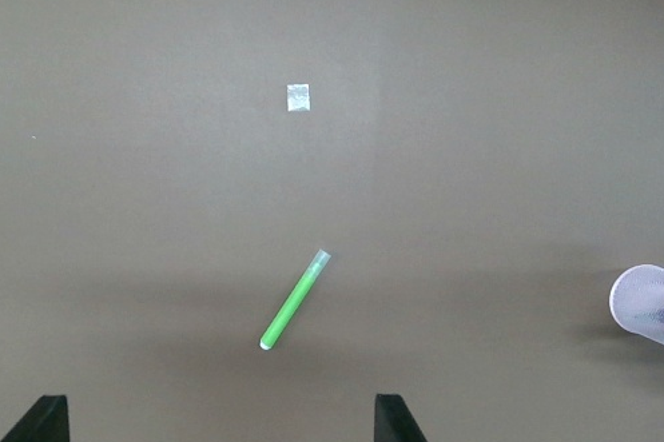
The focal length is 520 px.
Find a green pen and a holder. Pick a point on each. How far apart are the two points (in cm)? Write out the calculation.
Green pen: at (295, 299), depth ≈ 58.6 cm
Holder: at (648, 302), depth ≈ 55.8 cm
Gap across the image ≈ 38.2 cm
Depth gap = 58.6 - 55.8 = 2.8 cm
Total distance = √(gap across the image² + depth gap²) = √(38.2² + 2.8²) = 38.3 cm
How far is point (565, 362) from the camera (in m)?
0.601
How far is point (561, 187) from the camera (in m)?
0.585
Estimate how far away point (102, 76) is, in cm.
58.1
